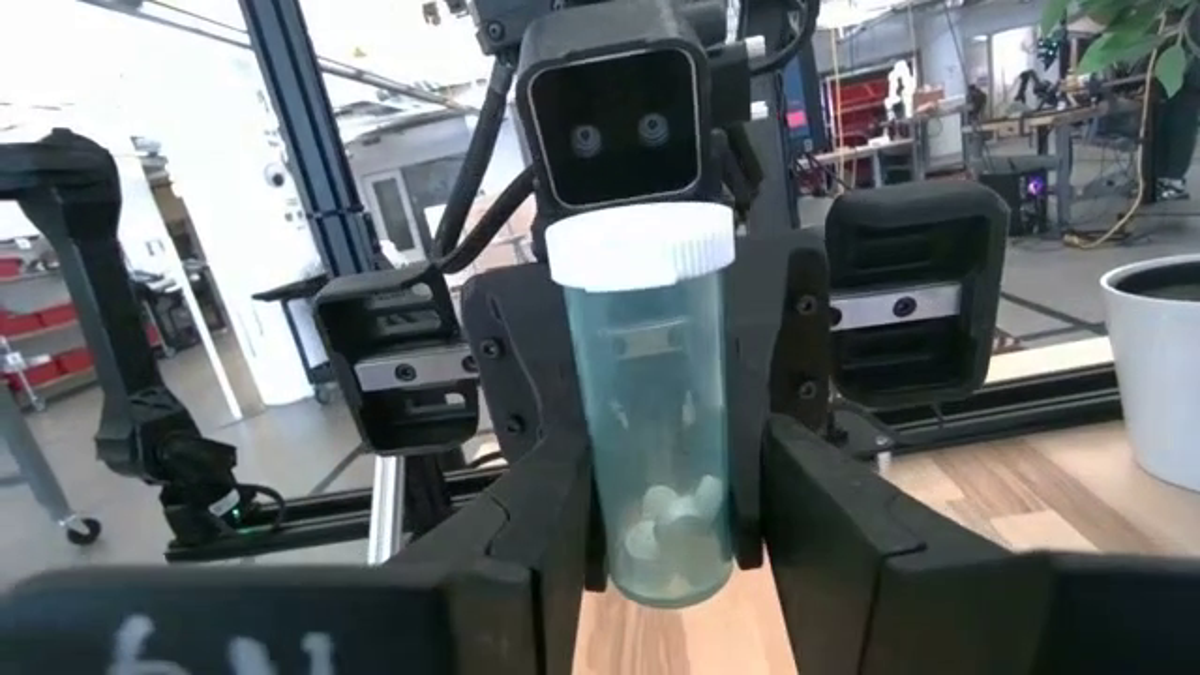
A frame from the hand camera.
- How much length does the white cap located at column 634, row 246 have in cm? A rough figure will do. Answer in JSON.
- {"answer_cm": 3}
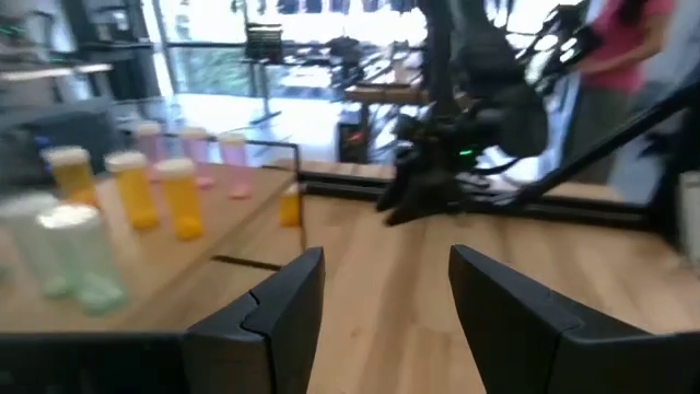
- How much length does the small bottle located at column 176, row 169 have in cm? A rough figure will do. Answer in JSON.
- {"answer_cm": 6}
